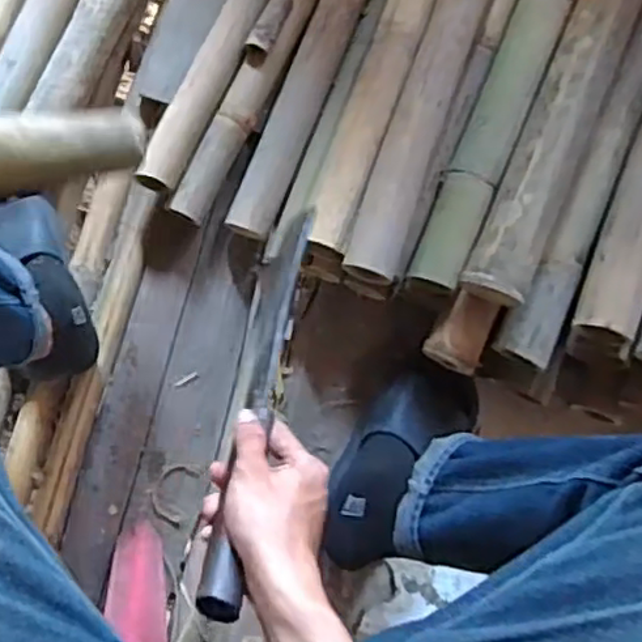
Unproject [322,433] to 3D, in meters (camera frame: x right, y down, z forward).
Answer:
(-0.011, 0.137, 1.013)

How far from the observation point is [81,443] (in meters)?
0.955

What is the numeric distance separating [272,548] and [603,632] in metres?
0.192

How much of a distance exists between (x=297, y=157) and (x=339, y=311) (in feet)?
0.713

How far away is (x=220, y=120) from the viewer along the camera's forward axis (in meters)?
0.959

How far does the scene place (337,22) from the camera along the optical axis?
98.2cm

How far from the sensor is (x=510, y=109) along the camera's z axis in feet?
3.100

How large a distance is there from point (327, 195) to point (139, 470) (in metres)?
0.420

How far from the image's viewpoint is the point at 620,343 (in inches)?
36.18

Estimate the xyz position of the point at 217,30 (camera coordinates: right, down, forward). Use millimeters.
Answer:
(-139, -387, 958)

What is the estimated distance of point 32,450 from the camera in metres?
0.944

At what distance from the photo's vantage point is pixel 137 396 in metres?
0.975

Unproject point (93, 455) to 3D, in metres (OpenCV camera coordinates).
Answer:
(-0.297, 0.170, 0.959)

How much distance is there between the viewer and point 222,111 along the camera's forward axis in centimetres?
96.2

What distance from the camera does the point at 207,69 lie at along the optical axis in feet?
3.096
